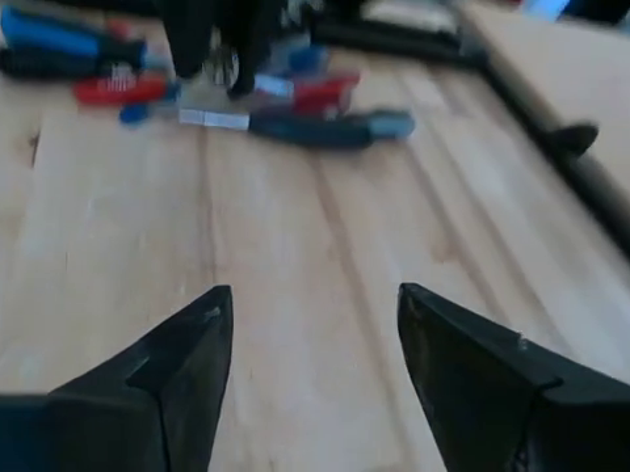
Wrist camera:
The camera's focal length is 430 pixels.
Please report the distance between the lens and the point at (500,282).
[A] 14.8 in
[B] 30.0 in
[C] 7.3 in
[A] 14.8 in
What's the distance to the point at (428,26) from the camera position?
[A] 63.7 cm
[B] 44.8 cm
[A] 63.7 cm
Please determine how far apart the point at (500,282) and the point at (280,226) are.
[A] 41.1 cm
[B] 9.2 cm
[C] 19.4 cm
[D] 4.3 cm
[C] 19.4 cm
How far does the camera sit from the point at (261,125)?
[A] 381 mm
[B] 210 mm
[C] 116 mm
[A] 381 mm
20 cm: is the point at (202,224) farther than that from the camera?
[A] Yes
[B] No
[A] Yes
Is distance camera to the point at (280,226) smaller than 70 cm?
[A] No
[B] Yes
[B] Yes
